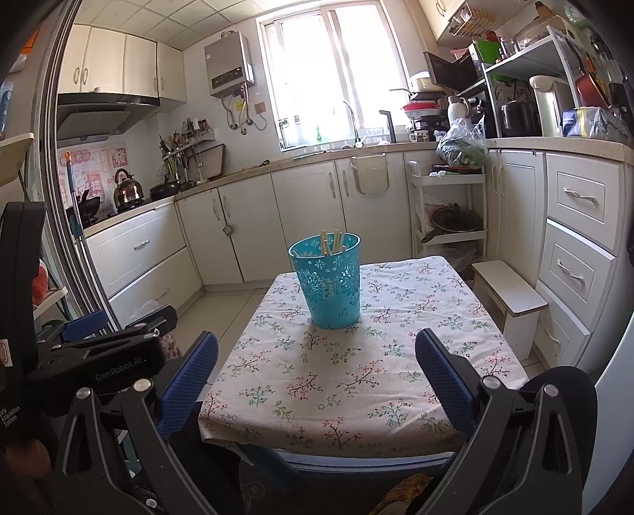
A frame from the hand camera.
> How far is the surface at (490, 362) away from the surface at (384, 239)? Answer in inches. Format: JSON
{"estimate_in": 43.3}
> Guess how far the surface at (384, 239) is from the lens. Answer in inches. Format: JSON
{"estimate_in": 52.2}
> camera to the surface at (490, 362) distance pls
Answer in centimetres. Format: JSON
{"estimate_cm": 27.5}
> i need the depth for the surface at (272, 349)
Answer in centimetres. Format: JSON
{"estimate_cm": 43.3}
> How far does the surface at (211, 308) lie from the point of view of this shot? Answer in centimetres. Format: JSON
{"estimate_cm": 149.4}
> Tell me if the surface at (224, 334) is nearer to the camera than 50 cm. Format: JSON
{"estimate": false}
